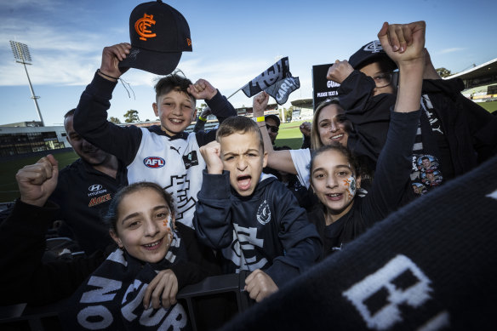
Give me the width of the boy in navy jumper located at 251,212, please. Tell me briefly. Edge to edge, the boy in navy jumper located at 251,212 spans 334 millimeters.
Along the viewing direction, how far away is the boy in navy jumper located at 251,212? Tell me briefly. The boy in navy jumper located at 251,212 appears at a camera distance of 835 millimeters.
